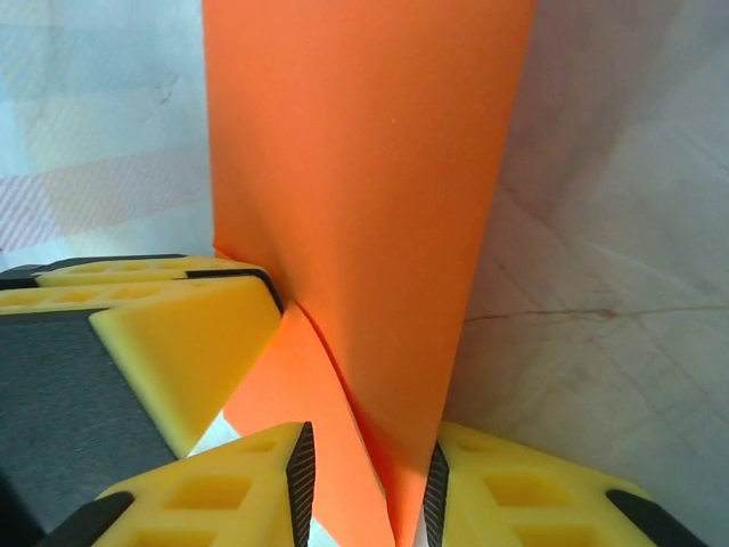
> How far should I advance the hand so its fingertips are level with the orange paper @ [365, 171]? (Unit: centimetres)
about 1.6 cm
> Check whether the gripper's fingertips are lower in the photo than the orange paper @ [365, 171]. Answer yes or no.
yes
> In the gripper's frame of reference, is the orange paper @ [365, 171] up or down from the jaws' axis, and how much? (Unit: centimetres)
up 5.3 cm
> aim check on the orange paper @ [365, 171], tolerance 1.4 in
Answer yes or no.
no
